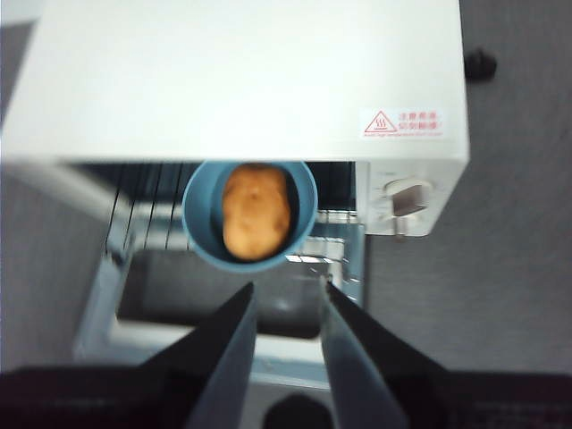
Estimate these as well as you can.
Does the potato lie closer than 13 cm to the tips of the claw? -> no
